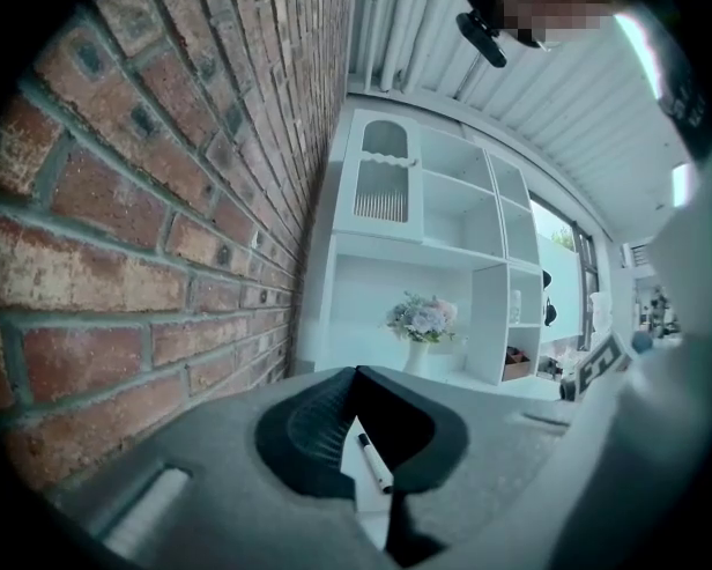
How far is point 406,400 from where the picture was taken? Point 406,400 sits about 6.7 centimetres away.
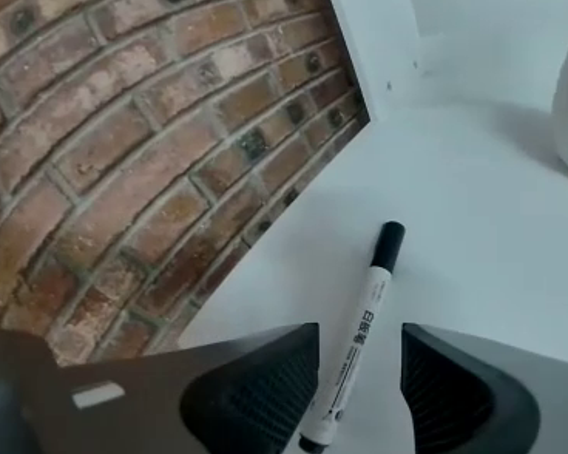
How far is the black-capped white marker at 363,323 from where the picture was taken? The black-capped white marker at 363,323 sits about 11.8 centimetres away.
